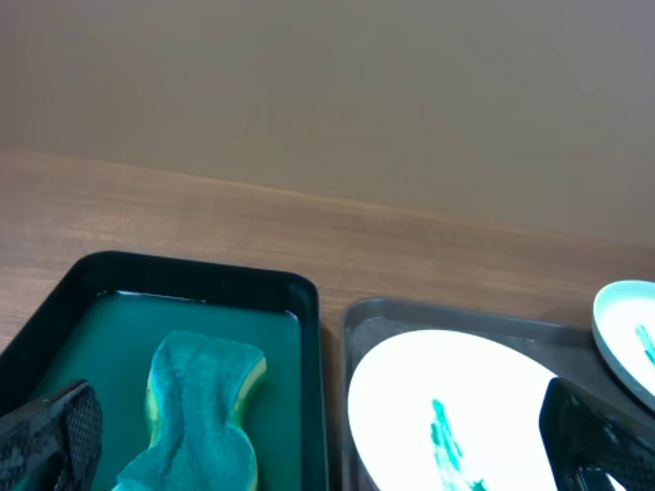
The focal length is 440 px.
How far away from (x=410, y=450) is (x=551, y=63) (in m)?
0.49

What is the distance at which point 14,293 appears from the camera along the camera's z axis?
346mm

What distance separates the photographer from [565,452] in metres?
0.09

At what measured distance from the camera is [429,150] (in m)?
0.59

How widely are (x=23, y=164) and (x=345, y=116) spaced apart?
0.41 meters

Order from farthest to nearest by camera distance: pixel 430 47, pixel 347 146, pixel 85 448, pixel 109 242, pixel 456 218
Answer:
pixel 456 218
pixel 347 146
pixel 430 47
pixel 109 242
pixel 85 448

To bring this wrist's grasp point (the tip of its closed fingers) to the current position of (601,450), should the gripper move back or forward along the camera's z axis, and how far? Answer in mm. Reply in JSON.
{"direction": "back", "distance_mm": 19}

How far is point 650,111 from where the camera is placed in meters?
0.57

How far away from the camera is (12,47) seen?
0.52 metres

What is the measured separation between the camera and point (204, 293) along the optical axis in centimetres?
36.4

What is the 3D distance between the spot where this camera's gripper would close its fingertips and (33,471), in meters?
0.05

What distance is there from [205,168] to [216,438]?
432 mm

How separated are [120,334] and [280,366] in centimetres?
12.0

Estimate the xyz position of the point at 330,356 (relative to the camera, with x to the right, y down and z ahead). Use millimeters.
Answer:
(3, 88, 350)

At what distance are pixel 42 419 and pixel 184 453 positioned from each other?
17.0 cm

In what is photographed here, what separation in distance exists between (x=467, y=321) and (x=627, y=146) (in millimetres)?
389

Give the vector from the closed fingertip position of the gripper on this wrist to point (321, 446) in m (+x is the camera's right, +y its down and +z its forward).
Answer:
(-0.001, 0.076, 0.146)

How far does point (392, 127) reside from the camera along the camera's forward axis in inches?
22.68

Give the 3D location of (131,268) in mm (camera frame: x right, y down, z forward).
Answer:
(-156, 18, 351)

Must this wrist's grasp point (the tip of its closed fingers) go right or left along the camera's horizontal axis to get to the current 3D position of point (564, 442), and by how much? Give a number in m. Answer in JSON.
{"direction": "right", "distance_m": 0.049}

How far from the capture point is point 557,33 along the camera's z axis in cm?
52.2

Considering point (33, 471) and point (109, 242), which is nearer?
point (33, 471)

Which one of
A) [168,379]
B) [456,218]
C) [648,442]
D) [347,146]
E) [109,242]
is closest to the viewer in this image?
[648,442]

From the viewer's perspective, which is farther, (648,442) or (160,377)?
(160,377)

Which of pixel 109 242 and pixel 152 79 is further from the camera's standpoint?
pixel 152 79

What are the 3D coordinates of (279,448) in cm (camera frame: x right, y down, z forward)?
(-3.0, 12.4, 26.9)

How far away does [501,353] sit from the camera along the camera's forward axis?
35.5 centimetres
